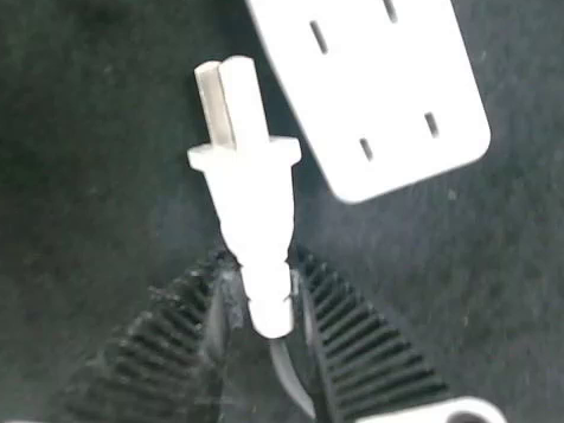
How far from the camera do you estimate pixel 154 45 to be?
0.104m

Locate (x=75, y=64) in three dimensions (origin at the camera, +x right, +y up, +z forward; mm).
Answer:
(-41, 29, 107)

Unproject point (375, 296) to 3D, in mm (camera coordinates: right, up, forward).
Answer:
(23, -21, 134)

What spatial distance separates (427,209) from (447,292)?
0.025 metres

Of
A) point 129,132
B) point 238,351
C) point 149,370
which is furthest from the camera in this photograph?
point 238,351

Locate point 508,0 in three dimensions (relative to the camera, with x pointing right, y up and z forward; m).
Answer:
(0.042, 0.039, 0.098)

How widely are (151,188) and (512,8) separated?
8.2 cm

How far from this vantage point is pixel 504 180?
0.117 meters

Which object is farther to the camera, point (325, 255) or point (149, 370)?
point (325, 255)

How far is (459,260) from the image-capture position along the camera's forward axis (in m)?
0.128

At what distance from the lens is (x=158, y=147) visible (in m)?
0.115

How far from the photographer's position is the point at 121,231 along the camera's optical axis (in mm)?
125

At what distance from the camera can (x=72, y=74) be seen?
108 millimetres

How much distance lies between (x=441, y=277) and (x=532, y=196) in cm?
2.9

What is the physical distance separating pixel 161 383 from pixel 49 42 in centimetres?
6.7

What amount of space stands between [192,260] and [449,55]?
0.074 metres

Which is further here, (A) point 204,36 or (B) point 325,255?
(B) point 325,255

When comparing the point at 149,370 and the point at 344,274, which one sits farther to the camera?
the point at 344,274

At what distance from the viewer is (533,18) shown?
0.326 ft

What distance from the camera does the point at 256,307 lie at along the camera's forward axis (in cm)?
11.9

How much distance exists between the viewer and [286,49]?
3.46 inches

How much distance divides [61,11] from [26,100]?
0.020 meters

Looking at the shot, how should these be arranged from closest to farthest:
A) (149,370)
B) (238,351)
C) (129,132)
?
(149,370), (129,132), (238,351)
